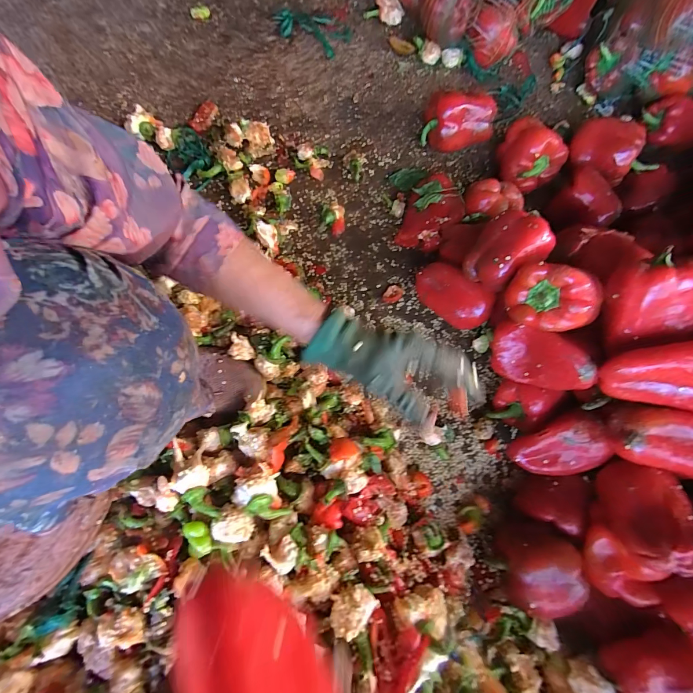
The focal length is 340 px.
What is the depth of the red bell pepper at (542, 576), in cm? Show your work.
Endpoints: (542, 526), (542, 620)
Real size ≈ 11.0 cm
Size in pixels = 620 - 526 = 94 px
Depth = focal length · real size / size in pixels = 340 · 11.0 / 94 = 39.8 cm
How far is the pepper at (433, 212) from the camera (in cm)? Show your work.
Endpoints: (451, 181), (396, 244)
Real size ≈ 13.3 cm
Size in pixels = √((451 - 396)² + (244 - 181)²) = 84 px
Depth = focal length · real size / size in pixels = 340 · 13.3 / 84 = 53.8 cm
